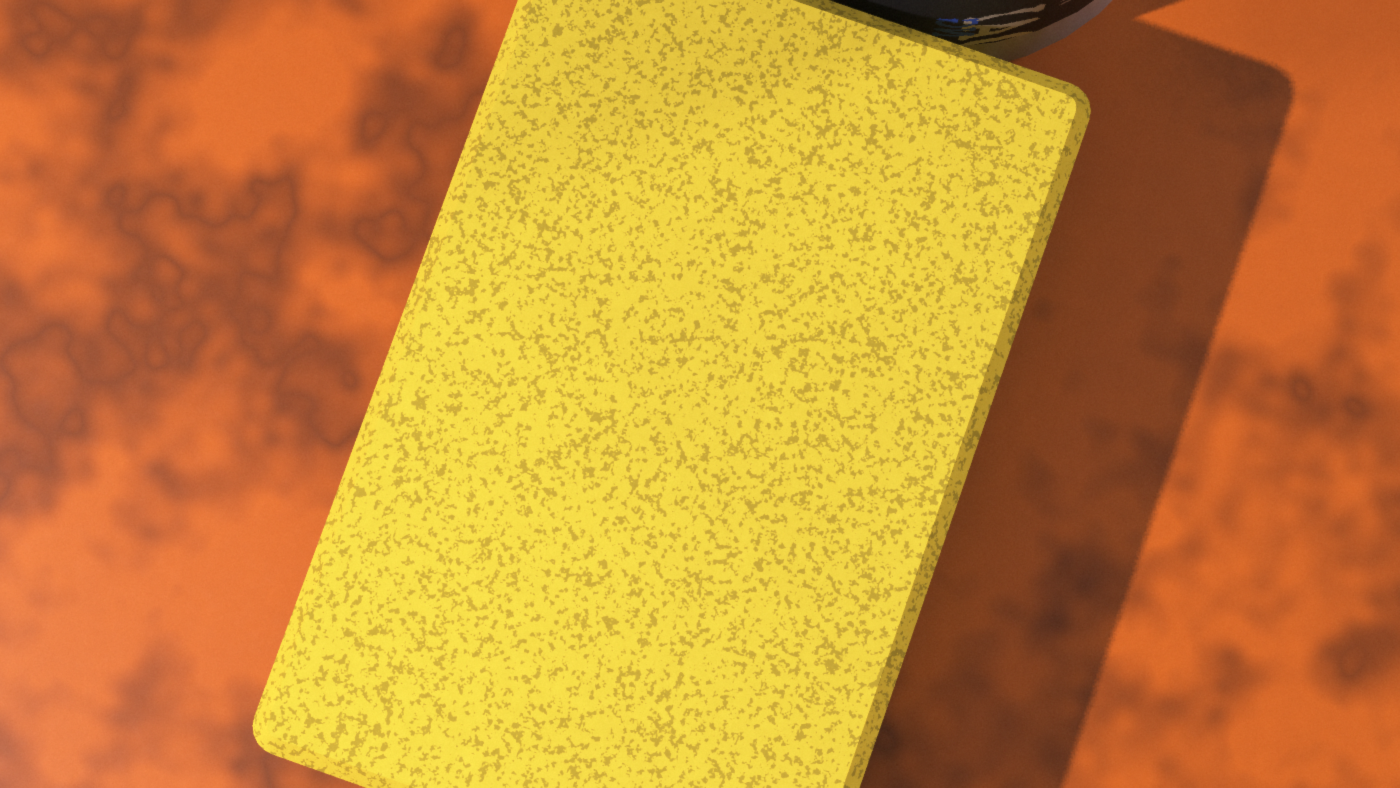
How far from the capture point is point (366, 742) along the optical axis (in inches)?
16.88

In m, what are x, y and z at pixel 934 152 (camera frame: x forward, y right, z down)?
(0.439, 0.029, -0.030)

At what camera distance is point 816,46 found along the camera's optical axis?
1.445ft

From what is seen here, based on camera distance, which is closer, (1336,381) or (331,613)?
(331,613)

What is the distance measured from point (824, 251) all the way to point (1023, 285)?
0.082 feet

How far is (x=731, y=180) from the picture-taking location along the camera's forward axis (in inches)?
17.25

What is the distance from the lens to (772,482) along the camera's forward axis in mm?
433

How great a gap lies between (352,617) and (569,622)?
0.027 metres

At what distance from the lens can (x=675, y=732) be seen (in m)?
0.429

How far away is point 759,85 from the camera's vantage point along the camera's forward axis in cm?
44.0

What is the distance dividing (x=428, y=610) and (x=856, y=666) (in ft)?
0.173

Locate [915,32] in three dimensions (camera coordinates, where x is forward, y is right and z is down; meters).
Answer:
(0.442, 0.027, -0.045)

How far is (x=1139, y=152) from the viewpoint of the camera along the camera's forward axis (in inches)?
18.84

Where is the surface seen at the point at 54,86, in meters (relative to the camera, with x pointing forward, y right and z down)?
(0.479, -0.088, -0.042)

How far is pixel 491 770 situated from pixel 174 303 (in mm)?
88

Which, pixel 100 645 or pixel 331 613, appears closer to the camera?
pixel 331 613

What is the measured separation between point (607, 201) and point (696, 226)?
12mm

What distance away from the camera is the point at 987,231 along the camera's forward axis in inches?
17.22

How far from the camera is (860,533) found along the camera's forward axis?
0.432m

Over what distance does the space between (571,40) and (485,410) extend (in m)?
0.048

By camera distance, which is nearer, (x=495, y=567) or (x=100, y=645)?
(x=495, y=567)
